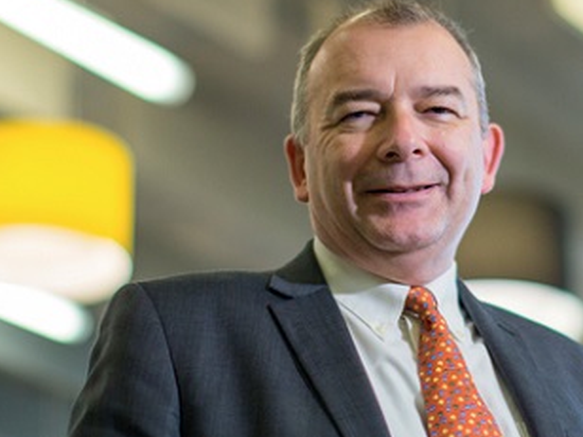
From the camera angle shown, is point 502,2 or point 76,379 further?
point 76,379

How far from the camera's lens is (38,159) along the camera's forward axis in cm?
539

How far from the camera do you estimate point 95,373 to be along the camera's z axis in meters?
1.62

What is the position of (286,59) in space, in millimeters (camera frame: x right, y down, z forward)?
(-20, -664, 7479)

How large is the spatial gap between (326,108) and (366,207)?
0.11m

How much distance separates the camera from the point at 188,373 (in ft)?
5.26

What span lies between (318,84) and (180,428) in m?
0.39

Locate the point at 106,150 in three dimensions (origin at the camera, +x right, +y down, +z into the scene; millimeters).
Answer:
(-563, -209, 5525)

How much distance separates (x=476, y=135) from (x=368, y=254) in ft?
0.53

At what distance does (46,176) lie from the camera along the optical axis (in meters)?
5.37

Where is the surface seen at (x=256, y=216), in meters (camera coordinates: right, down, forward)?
(-0.14, -0.01, 7.49)

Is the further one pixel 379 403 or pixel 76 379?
pixel 76 379

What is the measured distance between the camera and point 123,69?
5637 mm

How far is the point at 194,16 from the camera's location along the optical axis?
5.88 m

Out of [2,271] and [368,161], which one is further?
[2,271]

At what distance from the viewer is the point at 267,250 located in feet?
29.6

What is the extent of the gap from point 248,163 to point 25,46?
1.42 m

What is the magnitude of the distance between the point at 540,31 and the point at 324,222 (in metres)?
5.67

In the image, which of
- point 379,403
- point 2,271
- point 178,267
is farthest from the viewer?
point 178,267

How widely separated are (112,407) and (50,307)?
7.00m

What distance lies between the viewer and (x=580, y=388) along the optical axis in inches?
71.0

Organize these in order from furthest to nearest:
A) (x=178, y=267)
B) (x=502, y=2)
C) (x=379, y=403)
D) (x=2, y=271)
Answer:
1. (x=178, y=267)
2. (x=502, y=2)
3. (x=2, y=271)
4. (x=379, y=403)

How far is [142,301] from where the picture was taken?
1.65 metres
